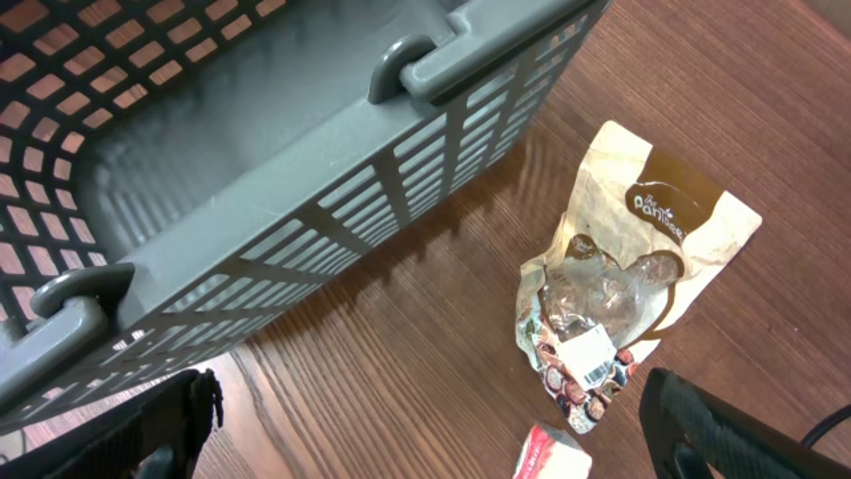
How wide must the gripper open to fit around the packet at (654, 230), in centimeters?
12.0 centimeters
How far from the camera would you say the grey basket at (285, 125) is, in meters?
0.379 meters
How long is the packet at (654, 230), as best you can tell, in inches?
7.9 inches
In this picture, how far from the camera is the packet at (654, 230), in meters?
0.332 meters
